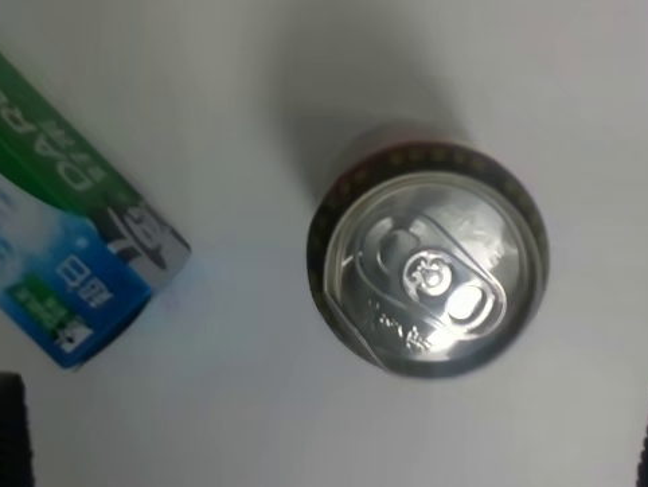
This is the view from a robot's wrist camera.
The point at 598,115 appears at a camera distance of 30.0 centimeters.
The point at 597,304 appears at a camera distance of 31.2 centimeters.
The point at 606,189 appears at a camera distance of 30.4 centimeters.
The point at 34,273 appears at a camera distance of 26.9 centimeters.
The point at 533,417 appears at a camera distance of 32.1 centimeters.
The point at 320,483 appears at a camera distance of 32.9 centimeters.
